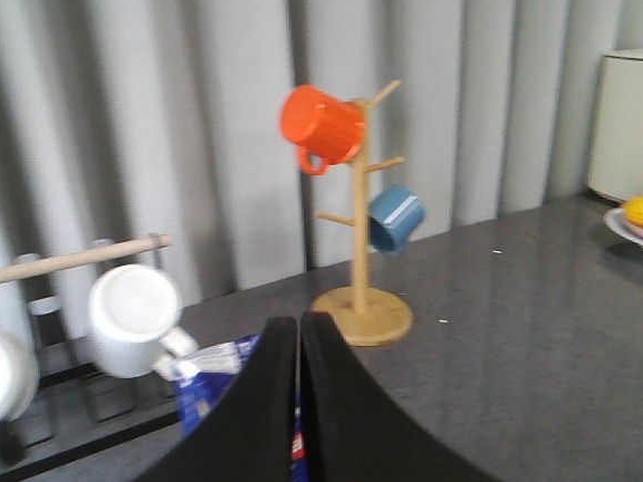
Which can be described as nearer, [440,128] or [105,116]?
[105,116]

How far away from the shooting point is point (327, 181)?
2.600 ft

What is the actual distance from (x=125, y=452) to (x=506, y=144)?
75.5 cm

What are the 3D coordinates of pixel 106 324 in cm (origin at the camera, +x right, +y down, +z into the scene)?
(-18.1, 7.0, 46.4)

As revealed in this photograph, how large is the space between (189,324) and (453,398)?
0.343 metres

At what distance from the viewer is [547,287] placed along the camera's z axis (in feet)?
2.622

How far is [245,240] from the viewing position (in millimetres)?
773

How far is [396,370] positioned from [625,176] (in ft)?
2.133

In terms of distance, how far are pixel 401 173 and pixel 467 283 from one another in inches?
7.78

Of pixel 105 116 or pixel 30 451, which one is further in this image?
pixel 105 116

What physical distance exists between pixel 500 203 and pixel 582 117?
0.218 m

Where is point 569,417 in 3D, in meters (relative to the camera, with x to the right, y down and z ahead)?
(0.245, 0.174, 0.560)

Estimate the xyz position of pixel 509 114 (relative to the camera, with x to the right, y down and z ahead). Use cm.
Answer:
(31.9, -21.5, 92.8)

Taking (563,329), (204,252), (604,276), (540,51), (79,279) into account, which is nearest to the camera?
(79,279)

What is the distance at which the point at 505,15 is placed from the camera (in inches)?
32.20

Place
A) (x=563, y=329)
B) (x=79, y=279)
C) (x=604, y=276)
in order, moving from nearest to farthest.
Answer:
(x=79, y=279) → (x=563, y=329) → (x=604, y=276)

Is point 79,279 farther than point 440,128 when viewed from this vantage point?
No

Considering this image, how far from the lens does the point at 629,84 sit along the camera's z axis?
0.946m

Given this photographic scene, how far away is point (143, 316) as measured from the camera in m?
0.478

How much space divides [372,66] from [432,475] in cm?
74.0

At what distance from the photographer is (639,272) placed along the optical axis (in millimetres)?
827

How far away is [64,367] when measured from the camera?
628mm

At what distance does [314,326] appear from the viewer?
0.106m
